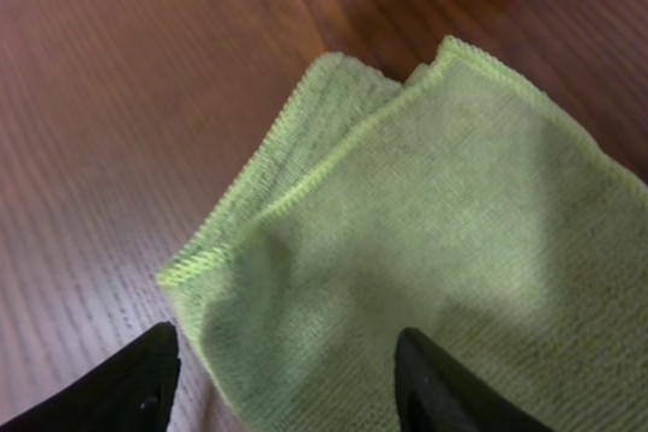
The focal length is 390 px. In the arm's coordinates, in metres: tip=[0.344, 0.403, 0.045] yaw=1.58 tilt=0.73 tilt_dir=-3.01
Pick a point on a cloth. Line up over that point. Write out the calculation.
Cloth: at (429, 209)
Going straight down, the gripper lands at: (293, 352)
Gap right in the image ≈ 0.042 m
Gap up in the image ≈ 0.042 m
Image right, in the arm's axes = (cos(yaw), sin(yaw)) = (cos(1.58), sin(1.58)) = (-0.009, 1.000)
Image up, in the arm's axes = (-sin(yaw), cos(yaw)) = (-1.000, -0.009)
Move = gap right * image right + gap up * image up = 0.042 * (-0.009, 1.000) + 0.042 * (-1.000, -0.009) = (-0.042, 0.042) m
Target = tip + move = (0.344, 0.403) + (-0.042, 0.042) = (0.302, 0.445) m
Length of the move = sqrt((-0.042)^2 + 0.042^2) = 0.059 m
Lined up already (within 0.02 m)? 0.059 >= 0.02, so no
